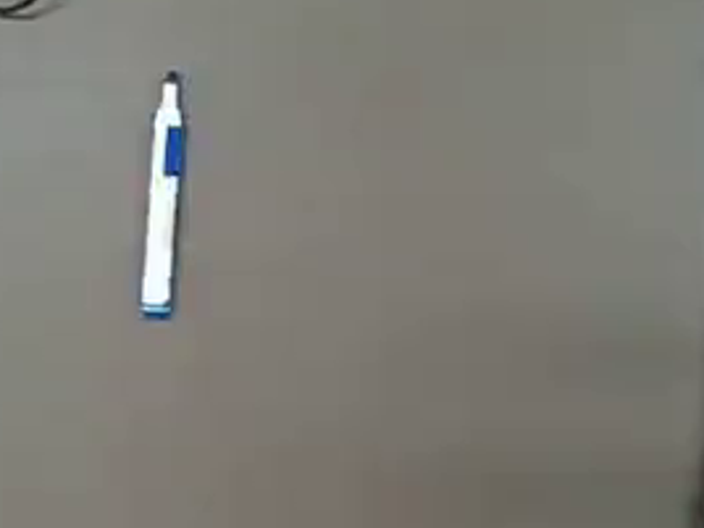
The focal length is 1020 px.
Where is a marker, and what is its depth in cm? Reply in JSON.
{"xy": [166, 127], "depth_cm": 56.2}
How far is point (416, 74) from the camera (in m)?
0.56
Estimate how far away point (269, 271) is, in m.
0.58
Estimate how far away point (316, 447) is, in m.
0.59
